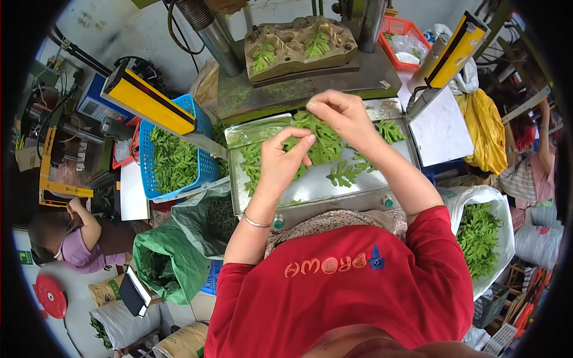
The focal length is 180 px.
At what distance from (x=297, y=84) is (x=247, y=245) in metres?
0.364

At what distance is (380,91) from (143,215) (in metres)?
1.006

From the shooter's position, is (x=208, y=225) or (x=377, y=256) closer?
(x=377, y=256)

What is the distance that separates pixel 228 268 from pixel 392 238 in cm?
29.3

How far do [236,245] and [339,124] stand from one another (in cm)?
27.4

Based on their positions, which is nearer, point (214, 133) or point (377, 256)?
point (377, 256)

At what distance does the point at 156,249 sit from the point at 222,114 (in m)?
0.616

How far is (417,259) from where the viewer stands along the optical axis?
0.205 meters

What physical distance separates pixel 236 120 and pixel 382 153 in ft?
1.128

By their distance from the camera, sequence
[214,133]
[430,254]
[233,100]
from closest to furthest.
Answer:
1. [430,254]
2. [233,100]
3. [214,133]

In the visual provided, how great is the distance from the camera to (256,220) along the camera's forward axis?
0.301 meters

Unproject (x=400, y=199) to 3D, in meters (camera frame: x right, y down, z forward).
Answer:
(0.208, 0.038, 0.298)

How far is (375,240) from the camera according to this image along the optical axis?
25.3 cm

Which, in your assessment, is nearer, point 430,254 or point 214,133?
point 430,254

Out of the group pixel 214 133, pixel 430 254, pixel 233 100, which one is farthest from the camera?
pixel 214 133

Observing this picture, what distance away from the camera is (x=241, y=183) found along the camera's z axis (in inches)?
19.50

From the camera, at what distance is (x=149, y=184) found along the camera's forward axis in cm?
56.3

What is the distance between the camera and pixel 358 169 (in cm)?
45.1

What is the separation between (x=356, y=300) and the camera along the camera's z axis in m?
0.168

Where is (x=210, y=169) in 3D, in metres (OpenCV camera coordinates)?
(-0.289, -0.036, 0.622)

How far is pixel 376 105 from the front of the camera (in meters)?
0.438

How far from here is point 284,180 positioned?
26.6 cm

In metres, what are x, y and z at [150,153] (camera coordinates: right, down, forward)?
(-0.582, -0.108, 0.600)
